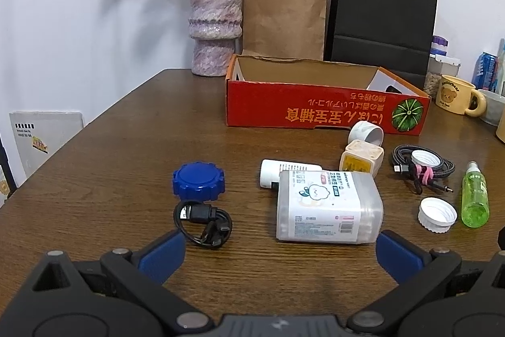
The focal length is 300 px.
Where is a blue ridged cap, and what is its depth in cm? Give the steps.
Position in the image: (197, 181)
Edge pixels: (172, 181), (224, 181)
Span in pixels = 224 - 172 = 52 px
True span ≈ 5.0 cm
Depth = focal length · true span / span in pixels = 300 · 5.0 / 52 = 28.8 cm
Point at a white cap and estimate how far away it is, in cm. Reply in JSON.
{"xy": [438, 216], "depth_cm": 25.5}
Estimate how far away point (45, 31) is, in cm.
68.9
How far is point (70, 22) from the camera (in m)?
0.687
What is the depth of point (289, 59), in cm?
60.1
